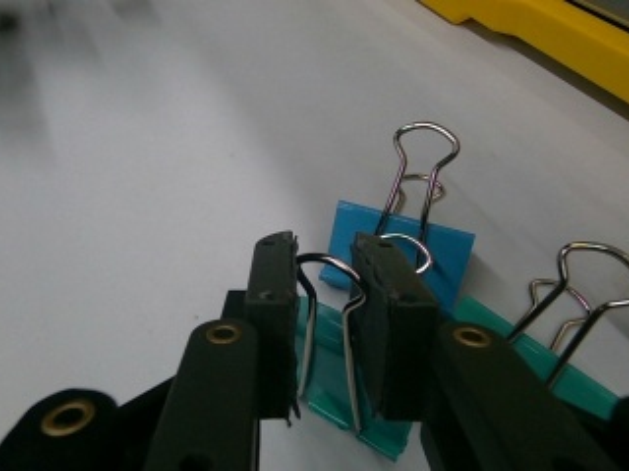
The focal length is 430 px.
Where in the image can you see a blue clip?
(447, 258)

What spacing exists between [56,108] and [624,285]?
0.820ft

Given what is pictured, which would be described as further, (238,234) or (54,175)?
(54,175)

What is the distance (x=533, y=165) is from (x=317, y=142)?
0.269 ft

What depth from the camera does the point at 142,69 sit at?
0.219 metres

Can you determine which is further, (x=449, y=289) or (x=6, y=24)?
(x=6, y=24)

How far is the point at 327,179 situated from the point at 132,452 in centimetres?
12.6

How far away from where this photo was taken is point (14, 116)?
8.15 inches

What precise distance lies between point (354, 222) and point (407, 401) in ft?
0.222

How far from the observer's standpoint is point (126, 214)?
0.547ft

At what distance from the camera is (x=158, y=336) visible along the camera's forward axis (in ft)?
0.453

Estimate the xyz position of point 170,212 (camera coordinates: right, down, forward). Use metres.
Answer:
(-0.057, -0.009, 0.165)

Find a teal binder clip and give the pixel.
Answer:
[329,391]

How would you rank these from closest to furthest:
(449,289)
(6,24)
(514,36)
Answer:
(449,289)
(514,36)
(6,24)

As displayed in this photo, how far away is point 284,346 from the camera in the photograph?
7.3cm

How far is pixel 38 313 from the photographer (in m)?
0.146

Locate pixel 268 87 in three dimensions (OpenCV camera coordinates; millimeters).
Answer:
(-22, -70, 201)

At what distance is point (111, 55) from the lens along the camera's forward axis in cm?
22.8

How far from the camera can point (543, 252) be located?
0.145 m
